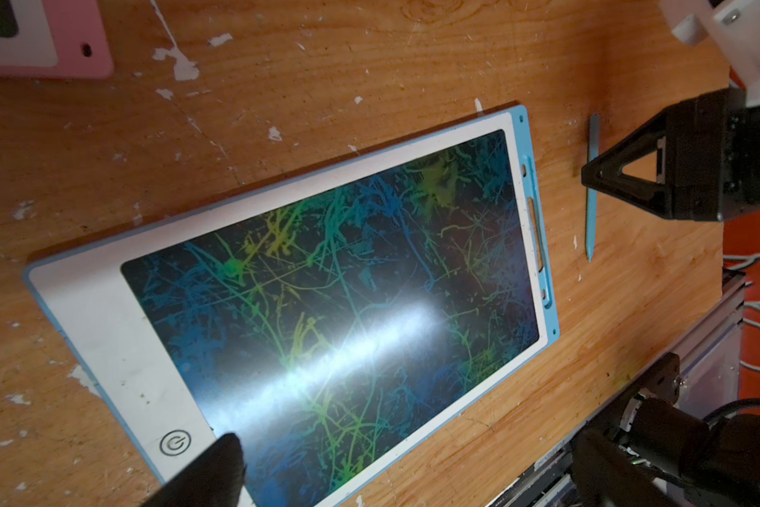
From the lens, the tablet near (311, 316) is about 7.5 in away.
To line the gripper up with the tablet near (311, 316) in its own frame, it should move 2.2 in to the left and 0.9 in down.
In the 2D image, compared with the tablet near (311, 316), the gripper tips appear lower.
